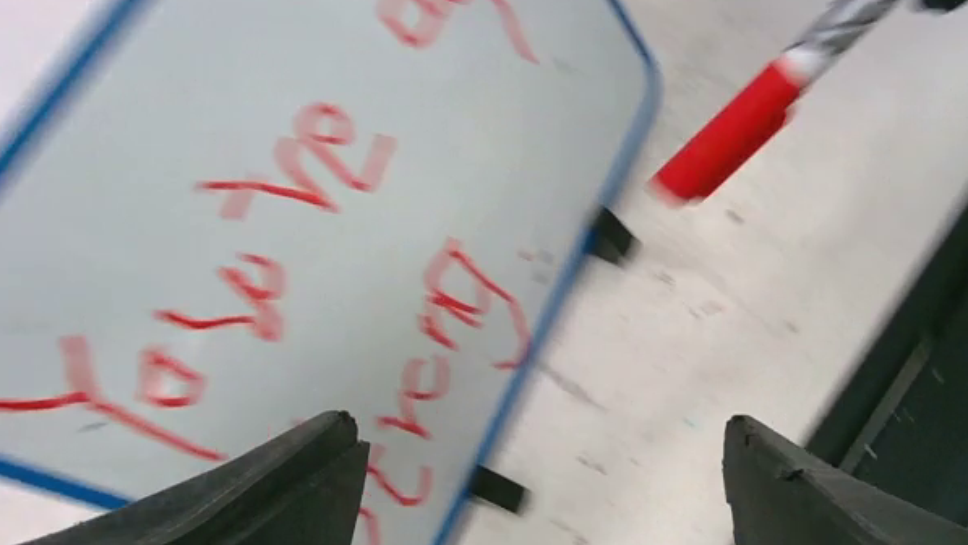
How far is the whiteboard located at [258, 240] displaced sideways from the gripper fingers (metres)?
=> Best guess: 0.097 m to the left.
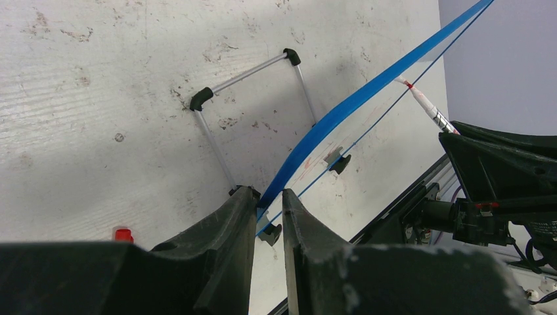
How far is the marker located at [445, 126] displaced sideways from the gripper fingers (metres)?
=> Best guess: 0.172 m to the right.
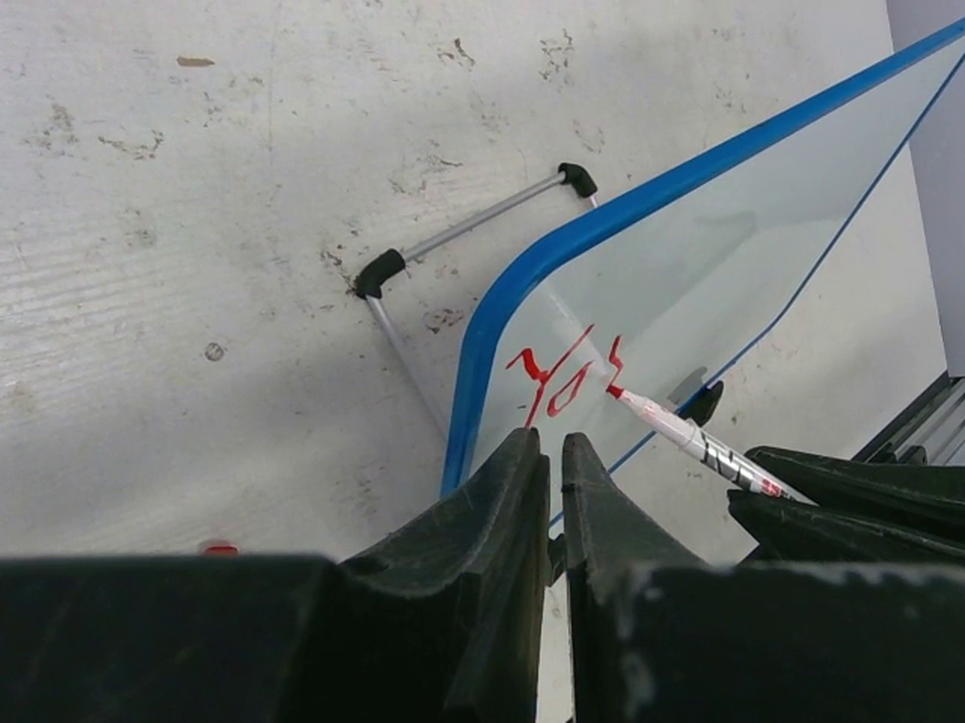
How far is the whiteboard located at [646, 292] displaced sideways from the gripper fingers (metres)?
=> Best guess: 0.025 m to the right.
